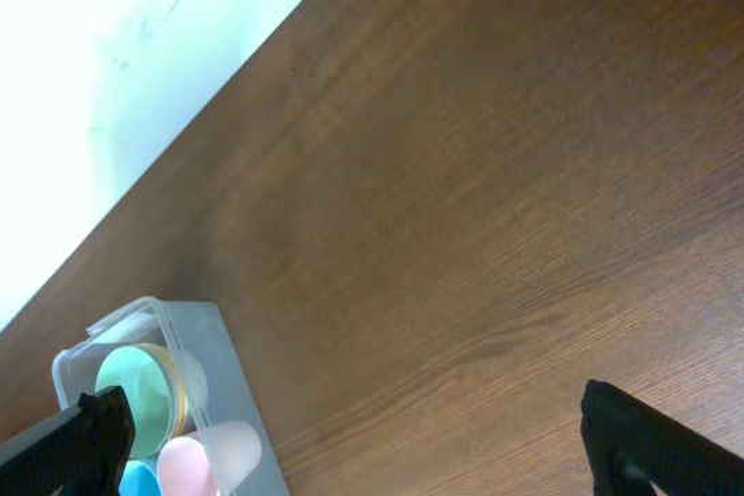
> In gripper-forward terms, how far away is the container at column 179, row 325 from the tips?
Roughly 30.4cm.
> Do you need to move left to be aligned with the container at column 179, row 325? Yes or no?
Yes.
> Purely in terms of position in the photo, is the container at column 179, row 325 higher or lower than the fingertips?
Higher.
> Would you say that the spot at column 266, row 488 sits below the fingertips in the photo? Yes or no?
Yes.
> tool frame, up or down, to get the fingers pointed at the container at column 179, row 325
Down.
